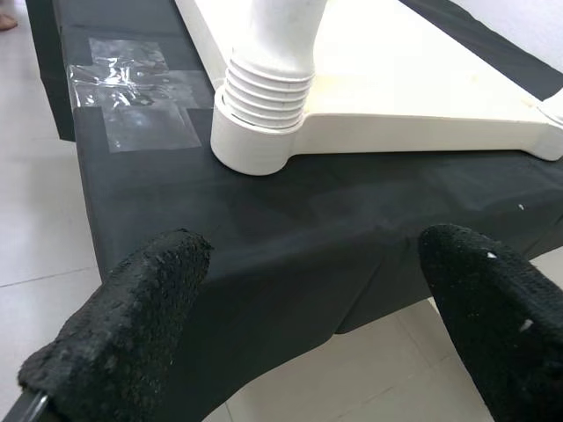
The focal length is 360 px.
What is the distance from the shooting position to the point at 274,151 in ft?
0.712

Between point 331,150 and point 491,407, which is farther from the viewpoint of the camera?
point 331,150

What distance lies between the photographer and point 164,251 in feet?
0.261

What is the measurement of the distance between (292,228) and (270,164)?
4.4 cm

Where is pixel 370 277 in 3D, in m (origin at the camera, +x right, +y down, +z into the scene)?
(0.058, 0.045, 0.249)

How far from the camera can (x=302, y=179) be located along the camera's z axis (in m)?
0.240

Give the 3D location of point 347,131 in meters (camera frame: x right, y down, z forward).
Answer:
(0.043, -0.058, 0.256)

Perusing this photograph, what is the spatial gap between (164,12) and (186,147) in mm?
205

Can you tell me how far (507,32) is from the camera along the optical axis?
82.1cm

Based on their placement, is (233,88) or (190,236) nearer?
(190,236)

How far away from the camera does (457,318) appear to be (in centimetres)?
8.3

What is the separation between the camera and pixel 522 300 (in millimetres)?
66

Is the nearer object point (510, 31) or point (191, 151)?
point (191, 151)

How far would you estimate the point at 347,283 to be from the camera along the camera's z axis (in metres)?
0.240

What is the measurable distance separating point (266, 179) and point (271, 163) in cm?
1.1

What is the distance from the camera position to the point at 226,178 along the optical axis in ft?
0.714

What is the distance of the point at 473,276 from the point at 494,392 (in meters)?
0.023

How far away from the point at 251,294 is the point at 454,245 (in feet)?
0.424

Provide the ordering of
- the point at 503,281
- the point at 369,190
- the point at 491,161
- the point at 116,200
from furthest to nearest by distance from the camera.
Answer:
the point at 491,161 → the point at 369,190 → the point at 116,200 → the point at 503,281

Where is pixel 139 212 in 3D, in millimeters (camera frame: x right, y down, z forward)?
(-77, 0, 186)

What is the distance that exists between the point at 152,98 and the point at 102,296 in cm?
21.7

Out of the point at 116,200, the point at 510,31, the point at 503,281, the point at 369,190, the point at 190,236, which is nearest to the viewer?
the point at 503,281

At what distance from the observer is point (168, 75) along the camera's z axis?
0.273 metres
